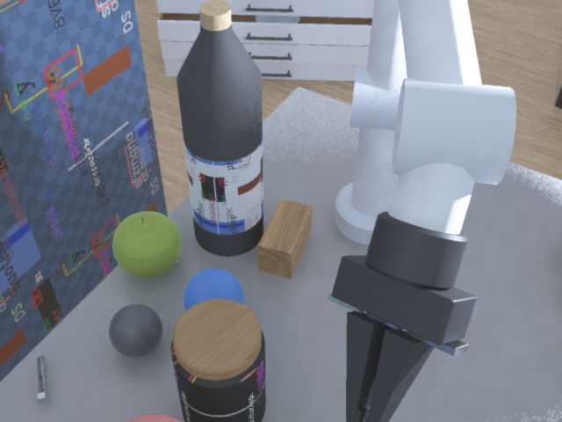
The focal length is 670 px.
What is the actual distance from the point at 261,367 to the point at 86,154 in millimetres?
749

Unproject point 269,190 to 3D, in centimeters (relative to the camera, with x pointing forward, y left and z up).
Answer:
(91.6, 1.6, 2.8)

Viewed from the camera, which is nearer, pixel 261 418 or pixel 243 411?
pixel 243 411

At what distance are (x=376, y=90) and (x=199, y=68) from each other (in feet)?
0.609

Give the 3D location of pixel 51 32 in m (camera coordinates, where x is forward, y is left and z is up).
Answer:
(1.043, 0.356, 0.277)

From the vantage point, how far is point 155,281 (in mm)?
803

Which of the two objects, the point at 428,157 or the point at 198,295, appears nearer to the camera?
the point at 428,157

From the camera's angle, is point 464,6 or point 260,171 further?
point 260,171

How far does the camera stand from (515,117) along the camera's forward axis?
45.3 centimetres

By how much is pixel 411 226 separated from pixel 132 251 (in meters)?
0.387

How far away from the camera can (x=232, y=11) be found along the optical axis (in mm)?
2315

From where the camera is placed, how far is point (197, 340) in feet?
1.933

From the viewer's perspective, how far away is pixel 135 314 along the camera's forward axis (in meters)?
0.701

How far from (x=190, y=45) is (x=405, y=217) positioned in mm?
2035

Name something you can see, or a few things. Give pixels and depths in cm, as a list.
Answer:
- block (284, 238): 79.1 cm
- ball (135, 331): 69.3 cm

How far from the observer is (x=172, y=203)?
6.719 feet

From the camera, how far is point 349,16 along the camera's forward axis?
2.314 meters

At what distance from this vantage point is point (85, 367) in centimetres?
72.0
